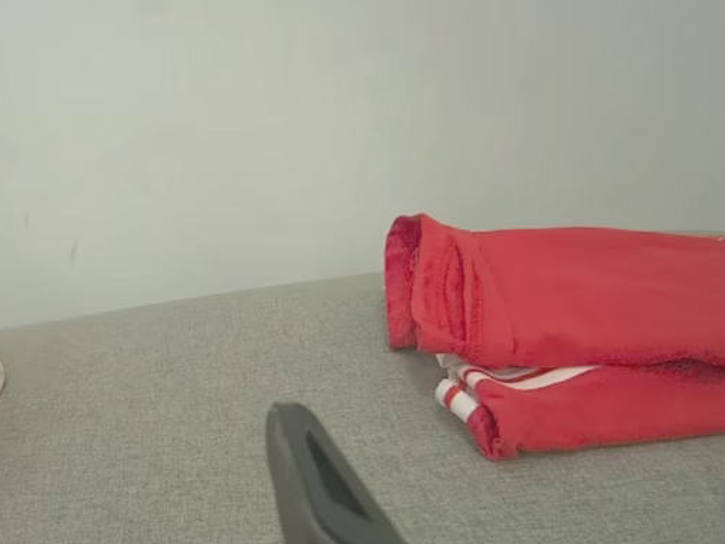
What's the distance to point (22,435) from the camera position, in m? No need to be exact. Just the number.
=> 0.29
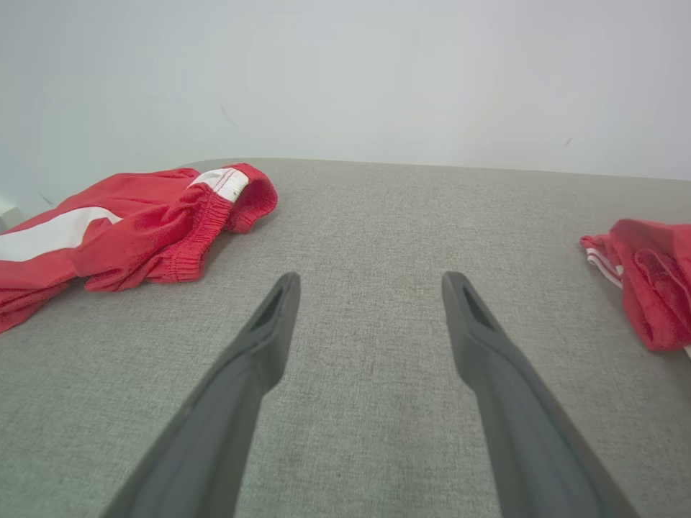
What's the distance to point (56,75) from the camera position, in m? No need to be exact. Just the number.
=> 0.64
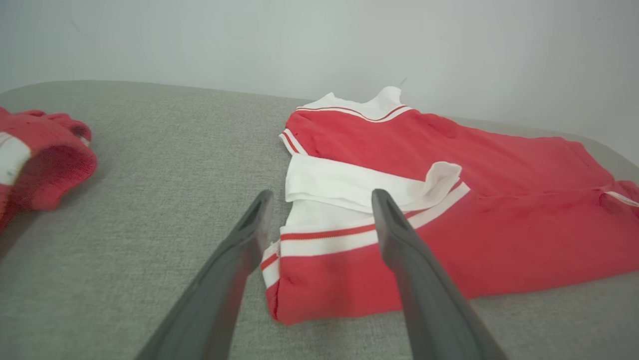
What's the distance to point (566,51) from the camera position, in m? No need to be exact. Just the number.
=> 0.50
